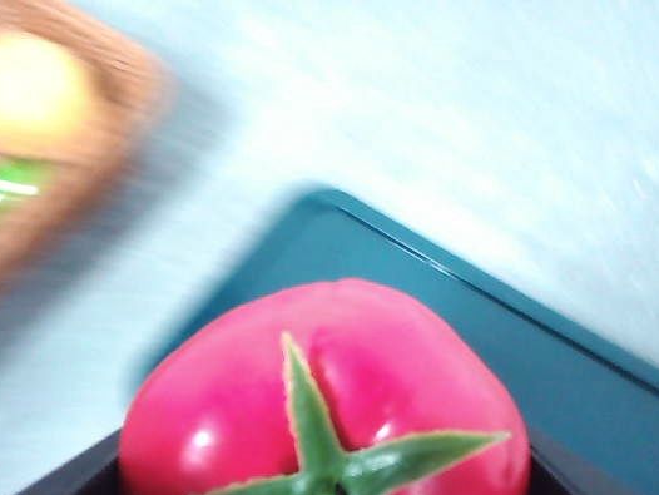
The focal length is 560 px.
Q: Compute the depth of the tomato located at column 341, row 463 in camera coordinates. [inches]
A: 3.3 inches.
